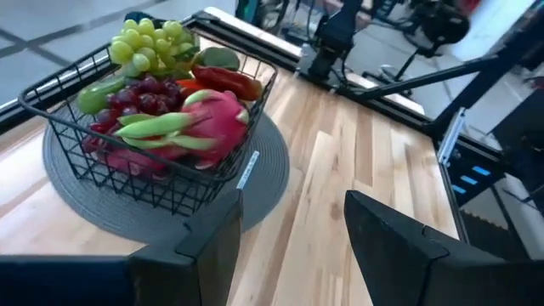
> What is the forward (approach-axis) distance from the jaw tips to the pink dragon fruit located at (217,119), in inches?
8.5
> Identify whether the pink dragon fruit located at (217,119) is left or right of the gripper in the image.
left
